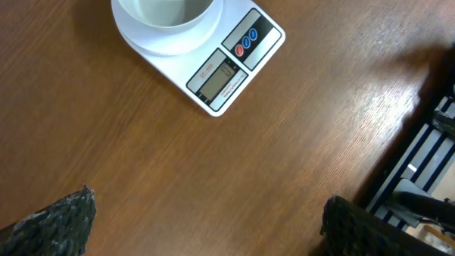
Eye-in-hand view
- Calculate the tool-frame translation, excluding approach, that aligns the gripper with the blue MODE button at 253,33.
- The in-plane displacement from the gripper axis to the blue MODE button at 253,33 amounts to 55 mm right and 31 mm up.
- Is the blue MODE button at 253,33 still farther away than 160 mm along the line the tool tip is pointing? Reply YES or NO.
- YES
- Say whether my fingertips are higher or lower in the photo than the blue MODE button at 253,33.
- In the photo, the fingertips appear lower than the blue MODE button at 253,33.
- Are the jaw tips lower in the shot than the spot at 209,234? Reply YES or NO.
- NO.
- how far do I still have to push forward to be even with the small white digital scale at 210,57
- Projected onto the approach axis, the distance from the fingertips to the small white digital scale comes to 258 mm.
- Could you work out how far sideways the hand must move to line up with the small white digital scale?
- The TCP must translate sideways to align with the small white digital scale, by 4 mm left.
